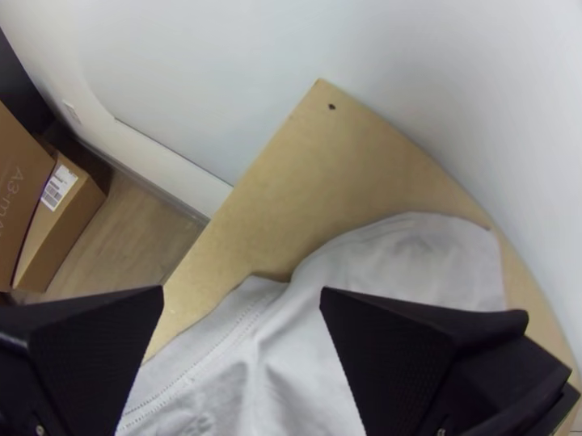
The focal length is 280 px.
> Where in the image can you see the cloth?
(389, 266)
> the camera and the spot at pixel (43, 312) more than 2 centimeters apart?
yep
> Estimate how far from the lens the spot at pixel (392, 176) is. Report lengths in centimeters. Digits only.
21.9
